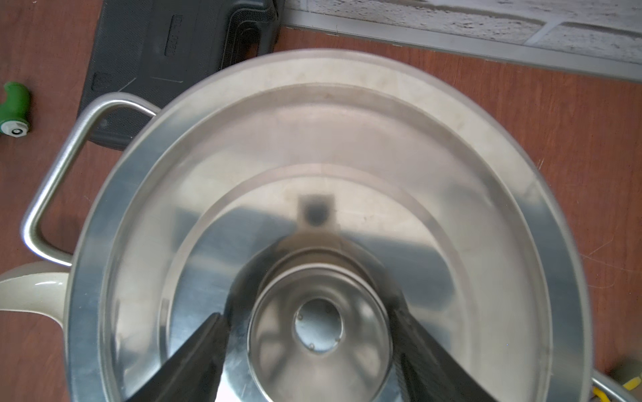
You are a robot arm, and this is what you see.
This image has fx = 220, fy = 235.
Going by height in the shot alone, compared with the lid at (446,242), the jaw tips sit lower.
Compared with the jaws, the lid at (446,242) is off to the right.
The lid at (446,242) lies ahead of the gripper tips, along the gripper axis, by 0.023 m.
